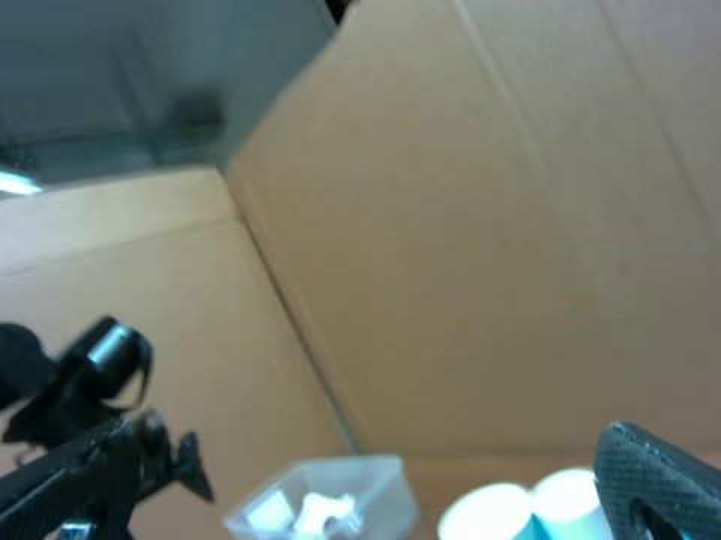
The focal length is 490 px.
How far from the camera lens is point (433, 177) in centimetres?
73.5

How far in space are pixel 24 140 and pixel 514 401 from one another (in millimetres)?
2931

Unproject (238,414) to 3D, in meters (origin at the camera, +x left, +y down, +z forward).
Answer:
(0.243, 0.288, 0.973)

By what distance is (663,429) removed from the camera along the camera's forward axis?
0.626 metres

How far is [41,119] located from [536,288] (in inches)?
116.25

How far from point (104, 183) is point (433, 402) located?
0.755 m

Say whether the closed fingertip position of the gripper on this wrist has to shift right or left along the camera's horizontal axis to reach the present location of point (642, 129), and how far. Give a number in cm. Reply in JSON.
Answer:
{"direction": "right", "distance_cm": 31.3}

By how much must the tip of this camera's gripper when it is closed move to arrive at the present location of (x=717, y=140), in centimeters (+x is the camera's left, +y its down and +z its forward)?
(-36.7, -16.9, 39.7)

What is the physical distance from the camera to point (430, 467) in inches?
36.76

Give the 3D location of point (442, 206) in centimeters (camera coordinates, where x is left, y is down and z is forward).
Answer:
(-12.5, -9.7, 74.1)

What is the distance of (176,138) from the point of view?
10.610 ft

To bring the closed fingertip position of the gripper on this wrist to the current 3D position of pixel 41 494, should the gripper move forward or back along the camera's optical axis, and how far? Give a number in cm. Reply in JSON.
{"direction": "back", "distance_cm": 2.7}

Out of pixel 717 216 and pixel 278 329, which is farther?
pixel 278 329

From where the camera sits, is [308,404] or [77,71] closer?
[308,404]

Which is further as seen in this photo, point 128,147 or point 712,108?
point 128,147

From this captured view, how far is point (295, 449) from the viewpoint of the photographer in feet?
3.368

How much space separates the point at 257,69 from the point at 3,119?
1.370m

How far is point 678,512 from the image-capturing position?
71mm

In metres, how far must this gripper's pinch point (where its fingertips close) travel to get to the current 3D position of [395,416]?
0.917

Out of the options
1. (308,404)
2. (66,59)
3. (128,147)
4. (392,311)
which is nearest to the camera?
(392,311)

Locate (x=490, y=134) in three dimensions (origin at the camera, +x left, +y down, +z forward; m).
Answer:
(-0.175, -0.183, 0.653)

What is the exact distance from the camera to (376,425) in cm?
102.2

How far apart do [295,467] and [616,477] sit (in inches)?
38.63

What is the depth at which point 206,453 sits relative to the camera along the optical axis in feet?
3.014

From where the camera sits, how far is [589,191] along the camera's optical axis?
0.592m

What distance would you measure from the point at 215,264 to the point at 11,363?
2.060 feet

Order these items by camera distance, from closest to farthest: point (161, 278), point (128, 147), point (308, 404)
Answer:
point (161, 278) < point (308, 404) < point (128, 147)
